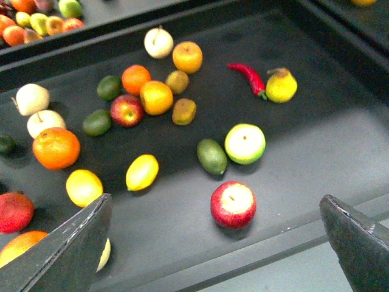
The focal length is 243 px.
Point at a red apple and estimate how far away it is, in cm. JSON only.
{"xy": [233, 204], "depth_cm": 41.3}
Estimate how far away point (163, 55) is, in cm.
75.9
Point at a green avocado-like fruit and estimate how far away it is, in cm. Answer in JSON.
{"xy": [211, 155], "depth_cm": 50.1}
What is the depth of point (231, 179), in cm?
51.0
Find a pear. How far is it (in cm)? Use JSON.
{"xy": [280, 85], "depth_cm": 58.2}
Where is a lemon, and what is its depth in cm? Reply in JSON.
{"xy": [142, 172], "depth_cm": 50.4}
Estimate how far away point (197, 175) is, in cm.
52.6
